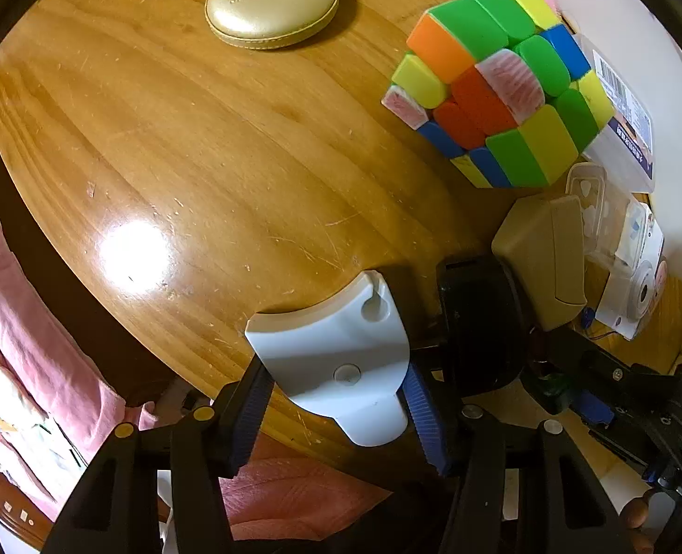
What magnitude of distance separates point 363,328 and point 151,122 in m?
0.105

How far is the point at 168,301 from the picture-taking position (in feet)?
0.301

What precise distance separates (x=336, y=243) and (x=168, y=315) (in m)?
0.068

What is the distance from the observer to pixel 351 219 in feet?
0.299

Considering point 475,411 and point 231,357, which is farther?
point 231,357

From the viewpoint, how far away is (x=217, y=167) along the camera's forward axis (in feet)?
0.268

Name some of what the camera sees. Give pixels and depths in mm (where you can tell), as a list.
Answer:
- gold oval case (271, 7)
- colourful puzzle cube (499, 88)
- round wooden table (172, 135): 77 mm

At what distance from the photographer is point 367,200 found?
90 mm

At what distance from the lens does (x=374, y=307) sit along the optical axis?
9.3cm

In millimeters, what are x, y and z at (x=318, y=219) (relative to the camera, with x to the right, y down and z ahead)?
(-7, -18, 90)

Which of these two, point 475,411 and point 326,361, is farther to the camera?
point 326,361

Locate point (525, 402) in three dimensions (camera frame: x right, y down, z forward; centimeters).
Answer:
(11.2, 7.4, 13.4)

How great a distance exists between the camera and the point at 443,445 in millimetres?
63

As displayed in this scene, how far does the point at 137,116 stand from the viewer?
7.2 centimetres

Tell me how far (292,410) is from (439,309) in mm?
86

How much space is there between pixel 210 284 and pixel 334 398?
0.203 ft

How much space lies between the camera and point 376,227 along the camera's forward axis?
93mm

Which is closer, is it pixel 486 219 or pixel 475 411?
pixel 475 411
